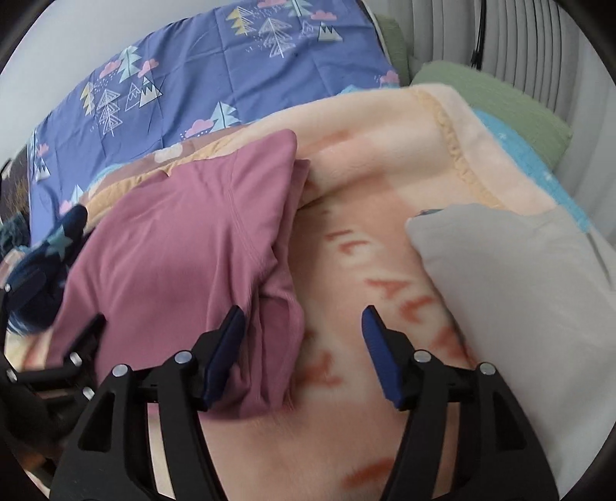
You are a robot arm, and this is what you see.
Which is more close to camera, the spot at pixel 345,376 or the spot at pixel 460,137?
spot at pixel 345,376
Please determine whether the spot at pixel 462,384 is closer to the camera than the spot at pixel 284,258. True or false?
true
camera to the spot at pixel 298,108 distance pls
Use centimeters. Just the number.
27.8
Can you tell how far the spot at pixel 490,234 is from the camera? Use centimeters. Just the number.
13.3
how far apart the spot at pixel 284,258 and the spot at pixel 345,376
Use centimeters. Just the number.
7.8
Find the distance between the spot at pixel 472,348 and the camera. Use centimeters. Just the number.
9.0
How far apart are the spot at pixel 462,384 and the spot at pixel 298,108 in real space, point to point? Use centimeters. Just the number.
33.0
